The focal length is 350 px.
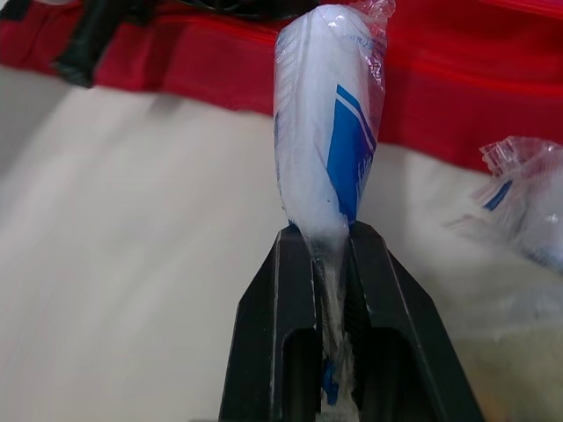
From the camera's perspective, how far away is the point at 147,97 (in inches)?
6.51

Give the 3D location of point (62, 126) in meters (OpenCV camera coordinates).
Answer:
(-0.110, -0.042, 0.170)

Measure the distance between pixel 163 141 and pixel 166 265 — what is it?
57 mm

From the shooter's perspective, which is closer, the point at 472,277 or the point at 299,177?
the point at 299,177

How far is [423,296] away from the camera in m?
0.066

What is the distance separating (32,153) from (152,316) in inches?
4.34

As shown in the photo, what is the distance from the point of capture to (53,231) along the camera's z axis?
5.75 inches

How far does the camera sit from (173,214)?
137 millimetres

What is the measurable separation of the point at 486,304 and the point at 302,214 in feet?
0.212

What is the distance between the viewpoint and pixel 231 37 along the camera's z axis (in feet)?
0.505

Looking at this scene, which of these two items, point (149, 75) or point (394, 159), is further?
point (149, 75)

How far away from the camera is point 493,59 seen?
0.406ft

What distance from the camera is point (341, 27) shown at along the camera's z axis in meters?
0.101

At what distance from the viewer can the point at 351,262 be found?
0.070 meters

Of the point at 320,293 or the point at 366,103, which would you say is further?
the point at 366,103

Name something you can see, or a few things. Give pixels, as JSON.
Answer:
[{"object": "small clear packet", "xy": [528, 202]}]

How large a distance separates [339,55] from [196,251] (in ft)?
0.268

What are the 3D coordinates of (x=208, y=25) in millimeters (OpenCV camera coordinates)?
(-34, -86, 158)
